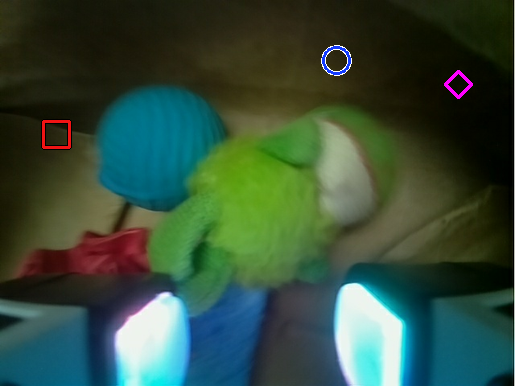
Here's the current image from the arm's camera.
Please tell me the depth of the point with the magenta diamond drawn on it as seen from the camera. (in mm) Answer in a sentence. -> The z-distance from the camera to the point with the magenta diamond drawn on it is 74 mm.
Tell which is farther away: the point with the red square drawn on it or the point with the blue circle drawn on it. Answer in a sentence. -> Between the point with the red square drawn on it and the point with the blue circle drawn on it, the more distant from the lens is the point with the red square drawn on it.
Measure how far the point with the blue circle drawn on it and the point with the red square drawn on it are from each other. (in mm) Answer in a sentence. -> A string stretched from the point with the blue circle drawn on it to the point with the red square drawn on it would measure 119 mm.
